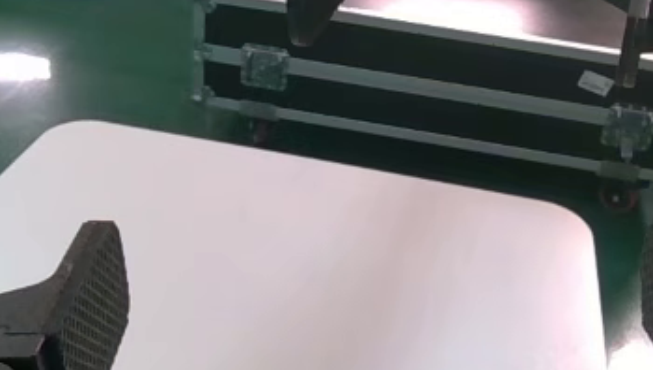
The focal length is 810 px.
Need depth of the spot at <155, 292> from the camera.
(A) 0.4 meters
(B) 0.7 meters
B
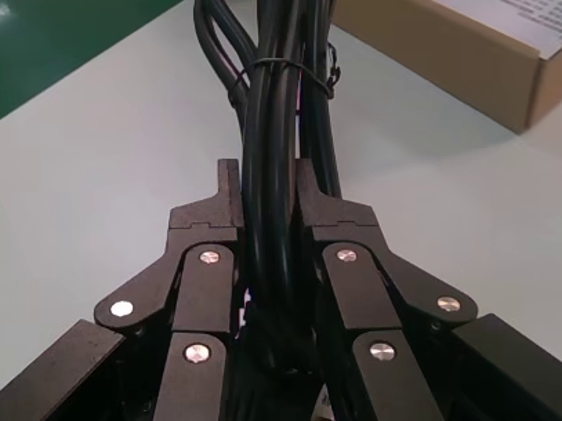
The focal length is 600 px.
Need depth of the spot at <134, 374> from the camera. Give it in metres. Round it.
0.1 meters
